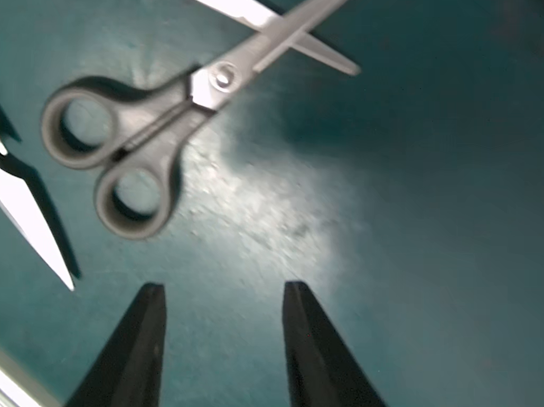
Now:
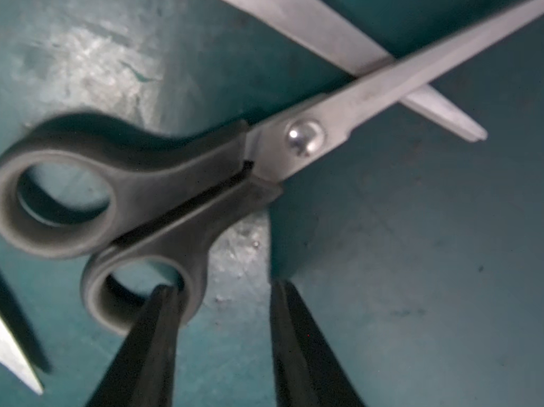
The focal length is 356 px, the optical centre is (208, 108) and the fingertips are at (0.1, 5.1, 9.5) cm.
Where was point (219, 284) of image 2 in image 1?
[191, 198]
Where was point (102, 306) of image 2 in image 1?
[108, 211]
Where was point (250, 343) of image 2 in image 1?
[218, 252]
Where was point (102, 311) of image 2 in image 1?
[107, 215]
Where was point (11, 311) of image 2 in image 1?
[54, 222]
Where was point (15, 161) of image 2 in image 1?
[57, 98]
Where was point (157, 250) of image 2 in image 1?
[142, 163]
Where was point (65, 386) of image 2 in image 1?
[90, 290]
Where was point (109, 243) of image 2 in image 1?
[111, 157]
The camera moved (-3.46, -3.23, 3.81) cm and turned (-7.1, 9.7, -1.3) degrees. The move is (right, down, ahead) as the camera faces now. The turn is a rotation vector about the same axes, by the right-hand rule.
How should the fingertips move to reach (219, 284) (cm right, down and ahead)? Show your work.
In image 1: (191, 198)
Lens distortion: small
With the camera's turn undone = (191, 198) rotated by (7.1, -9.7, 1.3) degrees = (129, 153)
Disparity in y = 153 - 284 = -131 px
Pixels from centre = 153 - 108 = 45 px
Depth = (focal length × move down - pixels from centre × move ahead) / disparity = (356 × (-3.23) - 45 × 3.81) / (-131) = (-1149.88 - 171.45) / (-131) = -1321.33 / (-131) = 10.1 cm
Right of the camera ≈ 0.3 cm
Down from the camera ≈ 4.7 cm
Offset = (right, down, depth) - fingertips = (0.3, 4.7, 10.1) - (0.1, 5.1, 9.5) = (0.2, -0.4, 0.6) cm
Between the fingers? maybe
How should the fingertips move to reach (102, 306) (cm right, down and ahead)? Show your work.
In image 1: (108, 211)
Lens distortion: small
With the camera's turn undone = (108, 211) rotated by (7.1, -9.7, 1.3) degrees = (41, 167)
Disparity in y = 167 - 306 = -139 px
Pixels from centre = 167 - 108 = 59 px
Depth = (focal length × move down - pixels from centre × move ahead) / disparity = (356 × (-3.23) - 59 × 3.81) / (-139) = (-1149.88 - 224.79) / (-139) = -1374.67 / (-139) = 9.9 cm
Right of the camera ≈ -3.0 cm
Down from the camera ≈ 5.2 cm
Offset = (right, down, depth) - fingertips = (-3.0, 5.2, 9.9) - (0.1, 5.1, 9.5) = (-3.1, 0.1, 0.4) cm
Between the fingers? maybe
